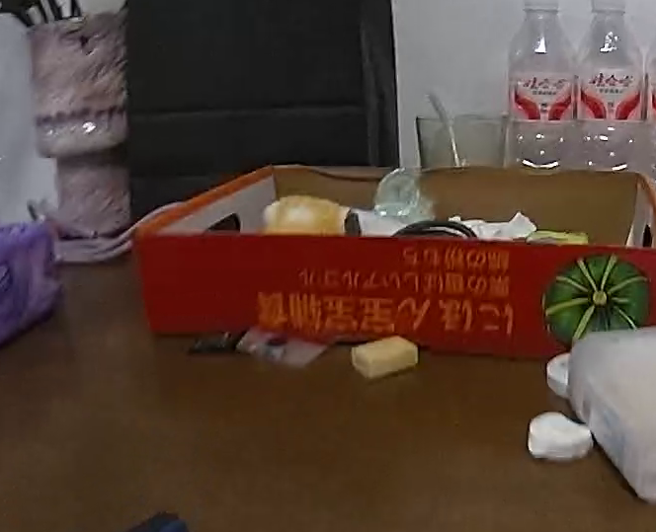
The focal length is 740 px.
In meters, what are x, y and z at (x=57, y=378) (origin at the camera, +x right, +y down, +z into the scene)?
(-0.169, 0.065, 0.431)

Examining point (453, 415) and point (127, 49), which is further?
point (127, 49)

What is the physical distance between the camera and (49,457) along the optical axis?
0.34 metres

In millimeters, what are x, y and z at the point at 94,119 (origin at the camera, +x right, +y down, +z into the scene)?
(-248, -156, 739)

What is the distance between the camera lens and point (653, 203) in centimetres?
46.9

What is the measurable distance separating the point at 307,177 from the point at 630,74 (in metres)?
0.30

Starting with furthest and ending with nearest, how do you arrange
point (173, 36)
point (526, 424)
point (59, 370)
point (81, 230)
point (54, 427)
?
point (81, 230) → point (173, 36) → point (59, 370) → point (54, 427) → point (526, 424)

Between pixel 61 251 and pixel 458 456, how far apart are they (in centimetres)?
51.8

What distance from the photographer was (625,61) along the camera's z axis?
0.61m

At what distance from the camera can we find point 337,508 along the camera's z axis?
0.28 meters

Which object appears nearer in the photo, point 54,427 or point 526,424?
point 526,424

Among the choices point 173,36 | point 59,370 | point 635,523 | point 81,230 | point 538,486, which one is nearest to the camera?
point 635,523

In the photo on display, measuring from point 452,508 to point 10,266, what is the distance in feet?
1.21

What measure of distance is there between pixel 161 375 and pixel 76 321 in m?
0.14

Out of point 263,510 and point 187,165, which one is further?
point 187,165

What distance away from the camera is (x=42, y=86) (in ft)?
2.42

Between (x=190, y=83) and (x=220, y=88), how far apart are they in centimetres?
3.4

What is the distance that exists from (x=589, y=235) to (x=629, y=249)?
0.23m

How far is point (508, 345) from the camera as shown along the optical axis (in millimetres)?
403

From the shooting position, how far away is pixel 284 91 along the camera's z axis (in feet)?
2.15

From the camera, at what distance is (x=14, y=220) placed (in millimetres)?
968

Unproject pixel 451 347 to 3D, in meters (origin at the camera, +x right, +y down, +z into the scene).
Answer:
(0.070, 0.047, 0.416)

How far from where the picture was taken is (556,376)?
0.36 metres
